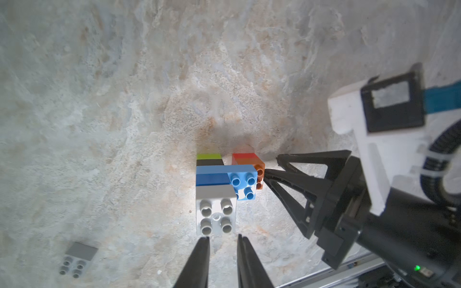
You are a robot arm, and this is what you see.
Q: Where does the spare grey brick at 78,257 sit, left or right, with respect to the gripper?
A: left
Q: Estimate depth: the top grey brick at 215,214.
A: approximately 4.6 inches
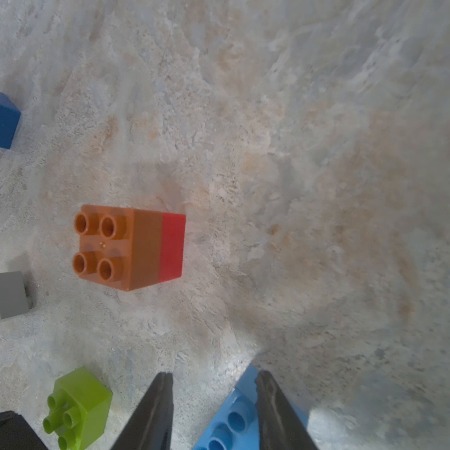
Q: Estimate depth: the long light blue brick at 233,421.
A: approximately 4.0 inches
